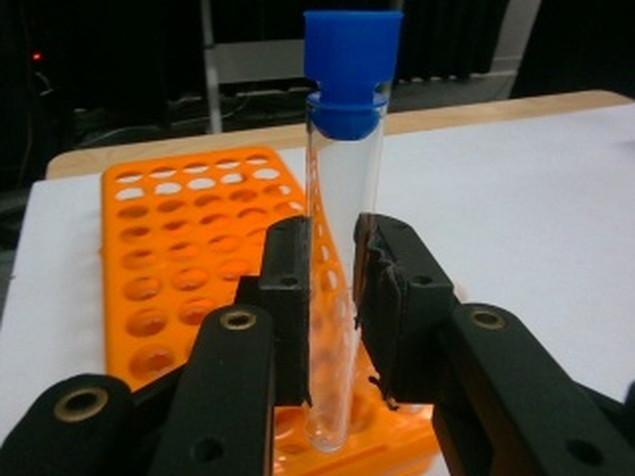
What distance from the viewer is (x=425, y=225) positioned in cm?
34.5

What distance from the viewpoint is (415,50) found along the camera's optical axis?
235.8 centimetres

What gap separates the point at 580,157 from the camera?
45.7 cm

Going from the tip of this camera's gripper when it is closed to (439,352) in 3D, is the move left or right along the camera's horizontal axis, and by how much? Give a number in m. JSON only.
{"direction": "right", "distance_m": 0.017}

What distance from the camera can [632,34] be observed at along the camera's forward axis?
3.862 feet

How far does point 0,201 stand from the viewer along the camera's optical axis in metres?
1.268

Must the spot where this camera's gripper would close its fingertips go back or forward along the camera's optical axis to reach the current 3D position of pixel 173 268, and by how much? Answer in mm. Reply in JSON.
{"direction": "forward", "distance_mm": 104}

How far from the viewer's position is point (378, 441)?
15.4 cm

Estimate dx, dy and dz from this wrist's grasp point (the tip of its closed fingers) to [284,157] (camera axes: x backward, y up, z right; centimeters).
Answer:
(-30.7, 8.6, -3.6)

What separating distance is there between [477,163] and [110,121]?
69.40 inches

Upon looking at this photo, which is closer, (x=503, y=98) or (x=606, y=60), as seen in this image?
(x=606, y=60)

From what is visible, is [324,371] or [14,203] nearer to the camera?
[324,371]

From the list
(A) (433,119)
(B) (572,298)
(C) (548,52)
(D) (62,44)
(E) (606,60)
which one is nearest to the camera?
(B) (572,298)

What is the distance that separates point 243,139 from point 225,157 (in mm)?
177

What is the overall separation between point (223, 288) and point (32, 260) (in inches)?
6.57

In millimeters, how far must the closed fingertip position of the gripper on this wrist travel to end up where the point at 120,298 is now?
130

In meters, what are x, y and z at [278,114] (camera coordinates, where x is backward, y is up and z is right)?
(-2.074, 0.598, -0.189)

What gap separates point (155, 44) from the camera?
1440 mm

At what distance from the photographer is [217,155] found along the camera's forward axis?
0.317 metres

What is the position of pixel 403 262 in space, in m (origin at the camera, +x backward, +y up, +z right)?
(-0.081, -0.005, 0.016)

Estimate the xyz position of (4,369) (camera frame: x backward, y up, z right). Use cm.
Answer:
(-21.8, -7.0, -16.6)

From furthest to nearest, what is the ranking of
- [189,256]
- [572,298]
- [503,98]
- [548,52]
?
[503,98], [548,52], [572,298], [189,256]

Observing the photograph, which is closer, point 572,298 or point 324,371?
point 324,371

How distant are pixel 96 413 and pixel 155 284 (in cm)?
16.2

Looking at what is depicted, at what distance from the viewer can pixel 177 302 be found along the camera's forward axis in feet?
0.656

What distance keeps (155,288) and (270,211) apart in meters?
0.087

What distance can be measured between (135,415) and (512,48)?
10.056 feet
